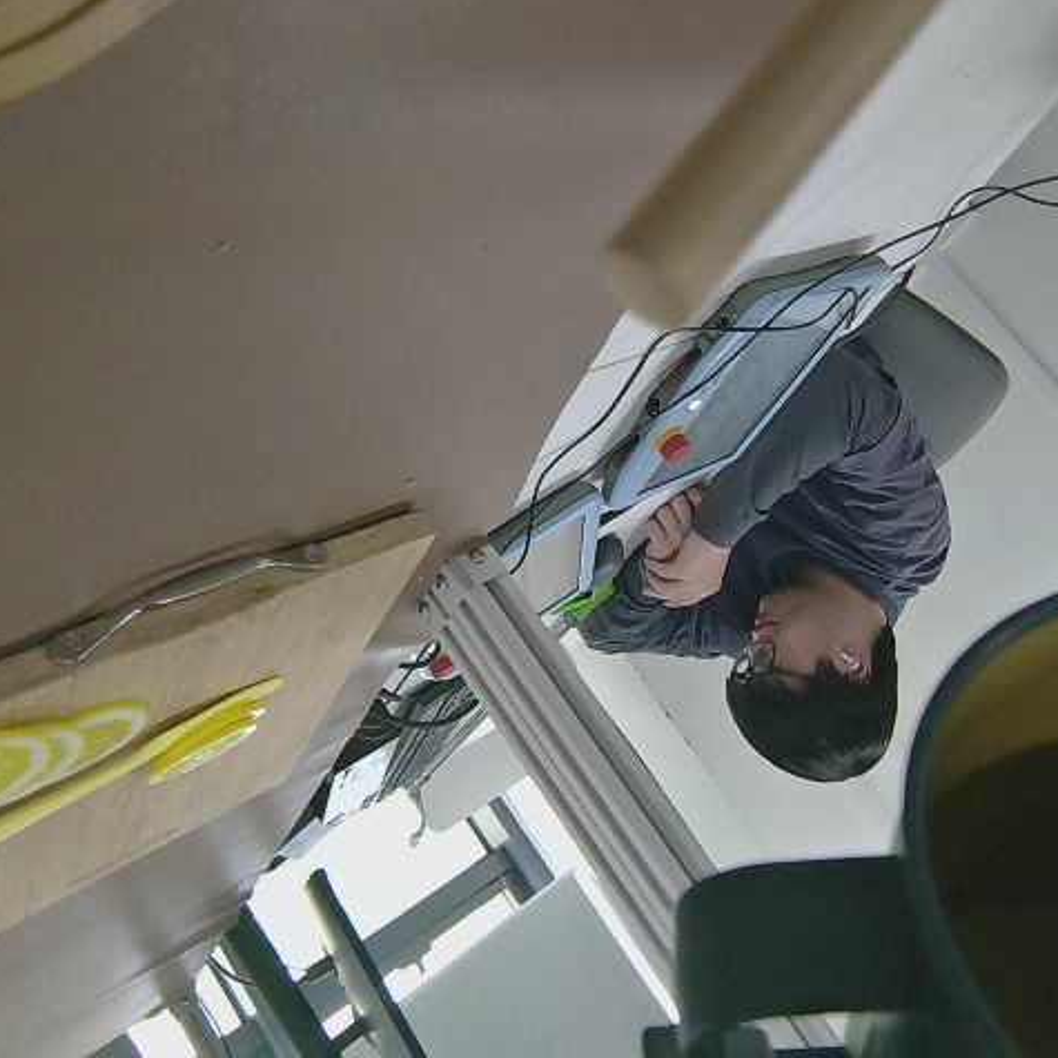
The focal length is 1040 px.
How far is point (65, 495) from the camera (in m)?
0.324
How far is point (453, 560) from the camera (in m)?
0.590
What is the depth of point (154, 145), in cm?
23.5
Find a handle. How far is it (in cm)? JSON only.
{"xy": [74, 644], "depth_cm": 39.0}
